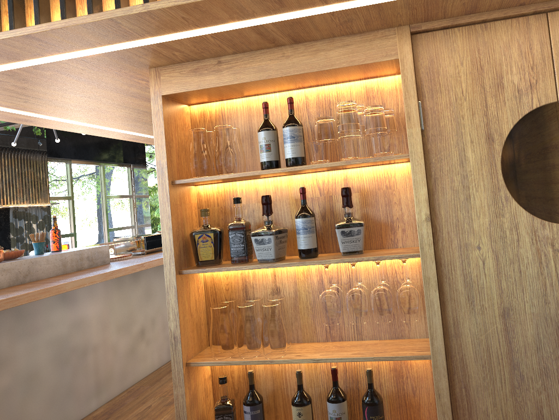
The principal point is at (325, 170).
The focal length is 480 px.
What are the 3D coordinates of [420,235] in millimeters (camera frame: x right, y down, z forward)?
(354, 240, 1814)

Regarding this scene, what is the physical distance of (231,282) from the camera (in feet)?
7.27

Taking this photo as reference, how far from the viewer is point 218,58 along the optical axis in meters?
2.01

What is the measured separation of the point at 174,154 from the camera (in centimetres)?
212

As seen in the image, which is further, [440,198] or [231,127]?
[231,127]

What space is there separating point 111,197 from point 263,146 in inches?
372

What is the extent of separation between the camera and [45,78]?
6.79 feet

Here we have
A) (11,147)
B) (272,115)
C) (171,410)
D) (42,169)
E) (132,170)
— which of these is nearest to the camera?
(272,115)

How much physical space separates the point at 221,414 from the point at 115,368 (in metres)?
2.29

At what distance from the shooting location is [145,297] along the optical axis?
4.38 meters

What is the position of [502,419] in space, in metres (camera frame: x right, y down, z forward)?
(0.64, 0.90, 1.75)

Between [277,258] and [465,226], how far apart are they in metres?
0.76

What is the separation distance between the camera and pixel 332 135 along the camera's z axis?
1957 mm

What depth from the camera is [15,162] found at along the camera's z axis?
24.9 feet

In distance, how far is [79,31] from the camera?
1.60 m

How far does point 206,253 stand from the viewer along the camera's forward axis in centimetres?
209

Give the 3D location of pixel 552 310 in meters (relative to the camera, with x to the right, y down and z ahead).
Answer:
(0.81, 0.50, 1.73)

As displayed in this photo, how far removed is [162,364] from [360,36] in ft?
12.8

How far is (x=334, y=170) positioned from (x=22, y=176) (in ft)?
24.3

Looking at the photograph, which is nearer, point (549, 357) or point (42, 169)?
point (549, 357)

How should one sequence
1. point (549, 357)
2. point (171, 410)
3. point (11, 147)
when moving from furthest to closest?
point (11, 147)
point (171, 410)
point (549, 357)

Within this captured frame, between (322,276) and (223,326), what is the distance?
46 cm

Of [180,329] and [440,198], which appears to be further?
[180,329]
